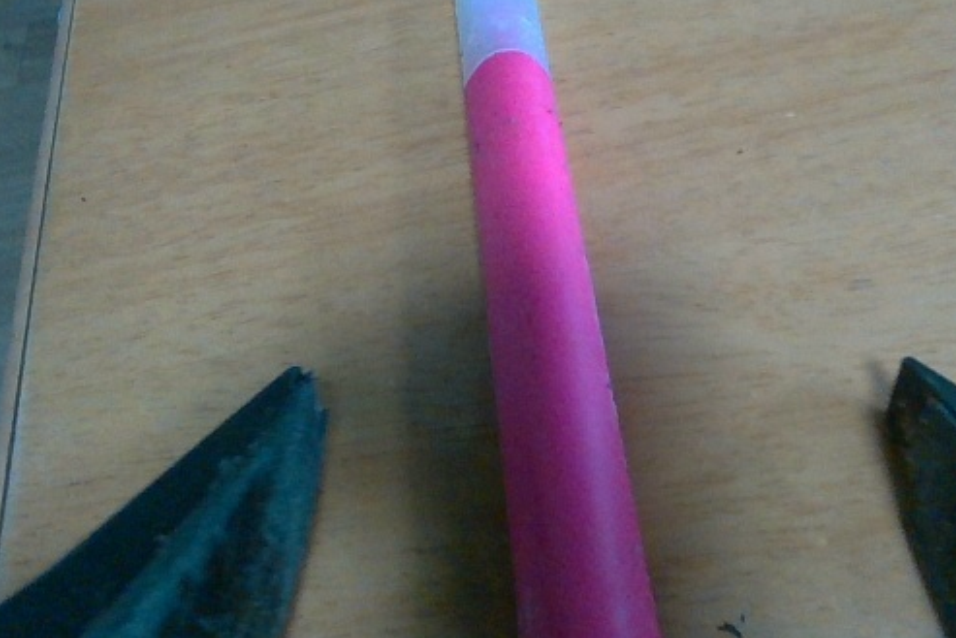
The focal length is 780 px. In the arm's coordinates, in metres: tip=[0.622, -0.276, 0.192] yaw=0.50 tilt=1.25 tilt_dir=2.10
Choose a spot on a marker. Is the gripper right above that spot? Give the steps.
Marker: pixel (588, 633)
Going straight down, the gripper lands at: (595, 388)
Offset right in the picture ≈ -0.003 m
Offset up in the picture ≈ -0.031 m
Picture right, in the arm's axes = (cos(yaw), sin(yaw)) = (cos(0.50), sin(0.50)) = (0.878, 0.479)
Picture up, in the arm's axes = (-sin(yaw), cos(yaw)) = (-0.479, 0.878)
Move = offset right · picture right + offset up · picture up = -0.003 · (0.878, 0.479) + (-0.031) · (-0.479, 0.878) = (0.012, -0.029) m
New position = tip + move = (0.622, -0.276) + (0.012, -0.029) = (0.634, -0.305) m
Distance to move = √(0.012² + (-0.029)²) = 0.031 m
Lined up (within 0.02 m)? 0.031 ≥ 0.02, so no
